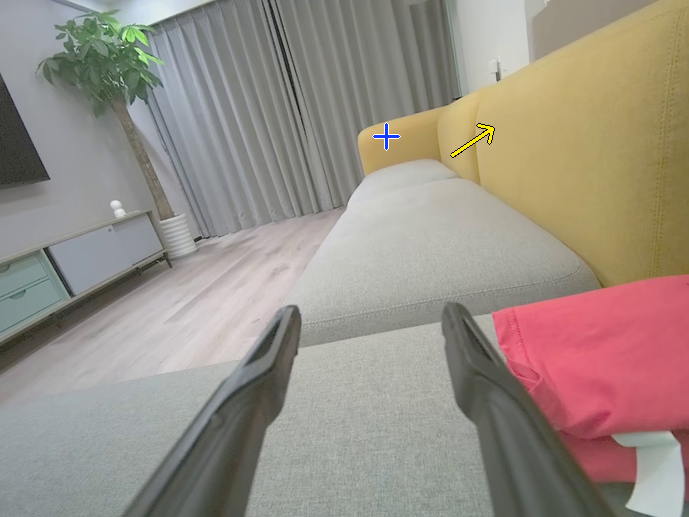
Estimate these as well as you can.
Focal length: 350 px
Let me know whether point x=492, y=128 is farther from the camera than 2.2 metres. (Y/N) N
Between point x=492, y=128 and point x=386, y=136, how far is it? 1.6 metres
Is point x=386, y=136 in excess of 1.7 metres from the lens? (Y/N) Y
